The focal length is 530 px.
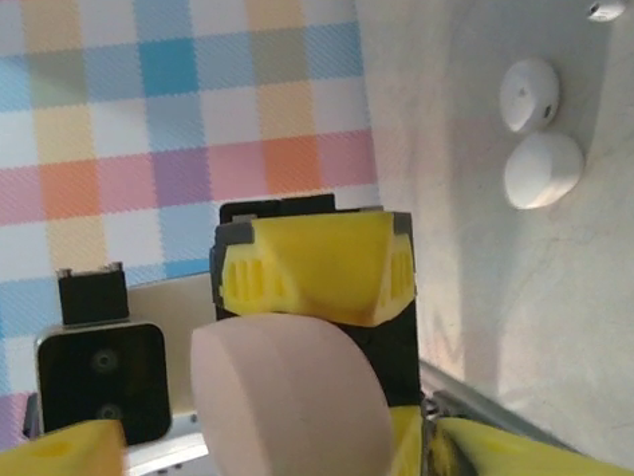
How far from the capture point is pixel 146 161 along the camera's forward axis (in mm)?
806

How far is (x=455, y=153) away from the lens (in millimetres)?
527

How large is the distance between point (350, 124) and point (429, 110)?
0.292 metres

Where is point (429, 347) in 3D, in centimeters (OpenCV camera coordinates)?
(13.8, 13.7, 66.5)

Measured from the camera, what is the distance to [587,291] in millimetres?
356

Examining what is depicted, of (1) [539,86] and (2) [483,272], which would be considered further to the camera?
(2) [483,272]

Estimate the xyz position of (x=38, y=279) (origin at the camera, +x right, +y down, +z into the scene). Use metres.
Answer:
(-0.432, 0.064, 0.777)

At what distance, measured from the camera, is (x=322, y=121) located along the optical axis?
852mm

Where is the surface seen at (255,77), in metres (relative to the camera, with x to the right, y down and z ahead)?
(-0.099, -0.255, 0.837)

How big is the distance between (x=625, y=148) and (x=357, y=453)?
0.293m

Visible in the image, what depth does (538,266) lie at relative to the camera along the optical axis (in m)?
0.410

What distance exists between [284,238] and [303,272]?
11 millimetres

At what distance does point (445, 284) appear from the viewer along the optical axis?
0.588 meters

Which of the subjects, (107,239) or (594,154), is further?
(107,239)

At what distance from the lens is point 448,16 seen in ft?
1.659

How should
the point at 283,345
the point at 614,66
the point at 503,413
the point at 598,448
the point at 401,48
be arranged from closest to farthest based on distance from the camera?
1. the point at 283,345
2. the point at 614,66
3. the point at 598,448
4. the point at 503,413
5. the point at 401,48

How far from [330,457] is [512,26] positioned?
1.318 feet

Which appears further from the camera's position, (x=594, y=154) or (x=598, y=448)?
(x=598, y=448)

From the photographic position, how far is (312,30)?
85.3cm

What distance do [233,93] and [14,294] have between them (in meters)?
0.466

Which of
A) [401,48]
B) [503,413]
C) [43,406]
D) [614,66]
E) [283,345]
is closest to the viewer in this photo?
[283,345]

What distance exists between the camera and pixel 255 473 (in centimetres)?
8.3

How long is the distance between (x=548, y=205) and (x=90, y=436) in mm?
371
